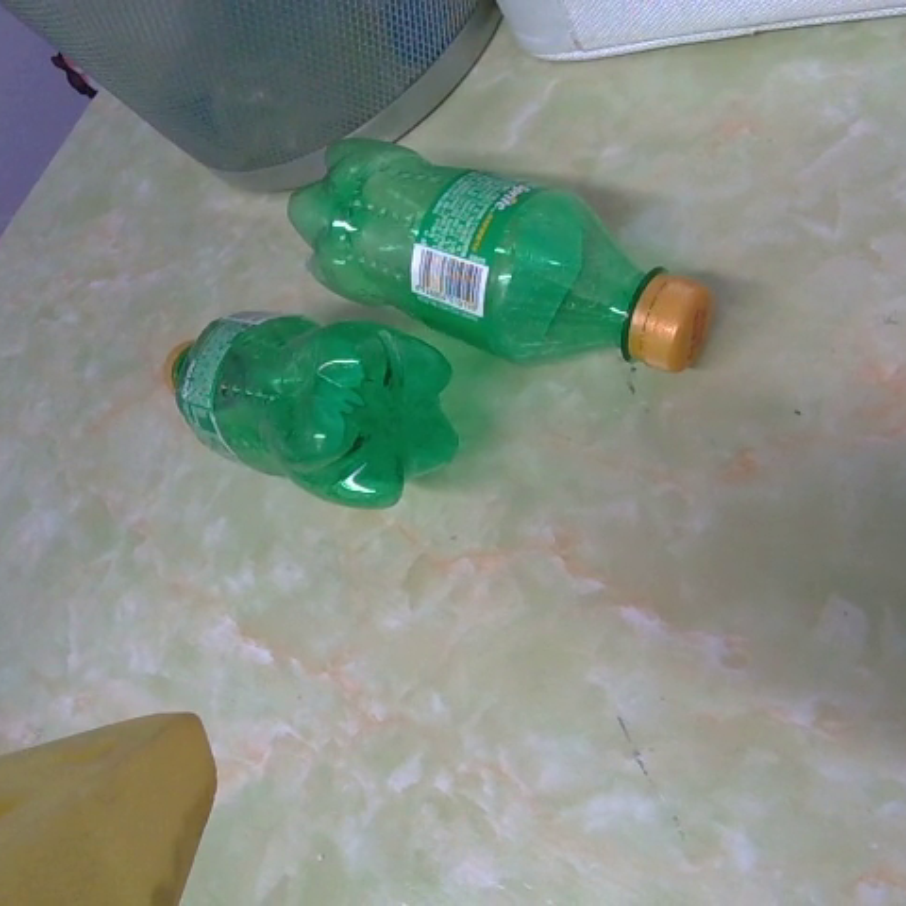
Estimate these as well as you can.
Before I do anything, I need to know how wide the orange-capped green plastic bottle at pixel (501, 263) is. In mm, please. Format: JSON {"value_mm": 57}
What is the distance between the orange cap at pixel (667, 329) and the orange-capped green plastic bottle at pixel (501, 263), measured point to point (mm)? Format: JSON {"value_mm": 57}
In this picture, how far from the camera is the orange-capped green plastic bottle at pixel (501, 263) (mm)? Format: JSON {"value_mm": 234}
